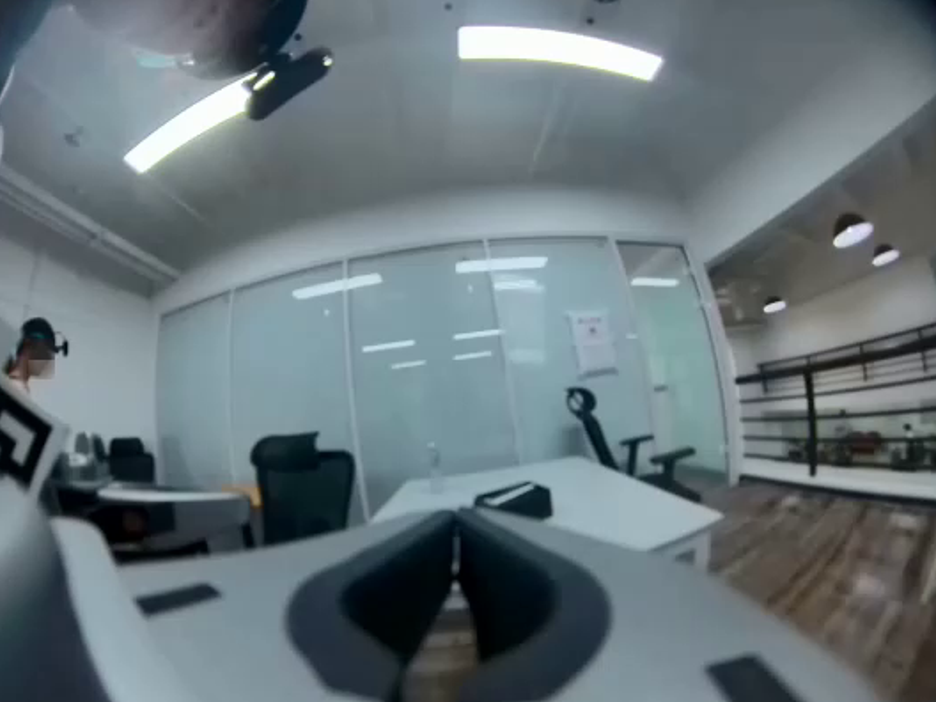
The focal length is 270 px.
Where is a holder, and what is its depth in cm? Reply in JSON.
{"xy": [516, 502], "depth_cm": 71.7}
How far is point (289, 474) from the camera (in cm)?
103.9
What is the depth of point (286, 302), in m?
1.912
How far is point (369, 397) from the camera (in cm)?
178.9
